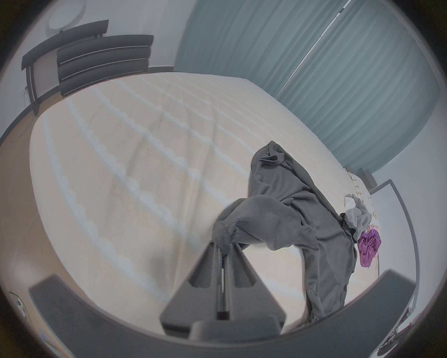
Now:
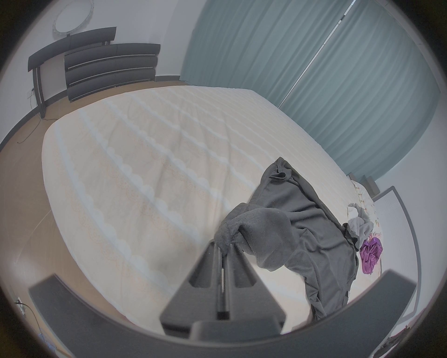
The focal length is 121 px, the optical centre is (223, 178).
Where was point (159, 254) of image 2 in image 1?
[125, 237]
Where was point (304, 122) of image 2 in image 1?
[300, 112]
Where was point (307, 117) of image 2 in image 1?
[303, 108]
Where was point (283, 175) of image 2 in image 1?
[275, 158]
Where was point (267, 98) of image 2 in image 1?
[263, 87]
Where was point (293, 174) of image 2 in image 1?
[286, 158]
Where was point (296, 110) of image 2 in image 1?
[293, 100]
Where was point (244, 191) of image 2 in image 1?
[229, 173]
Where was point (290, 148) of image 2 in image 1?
[284, 134]
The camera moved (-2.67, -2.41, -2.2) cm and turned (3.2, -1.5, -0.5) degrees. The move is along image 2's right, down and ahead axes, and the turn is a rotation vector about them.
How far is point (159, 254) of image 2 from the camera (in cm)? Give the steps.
Match in image 1: (125, 237)
Lens distortion: too large to triangulate
Estimated depth ~ 12.4 cm
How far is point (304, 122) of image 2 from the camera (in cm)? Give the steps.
Match in image 1: (300, 112)
Lens distortion: too large to triangulate
Estimated depth ~ 119.1 cm
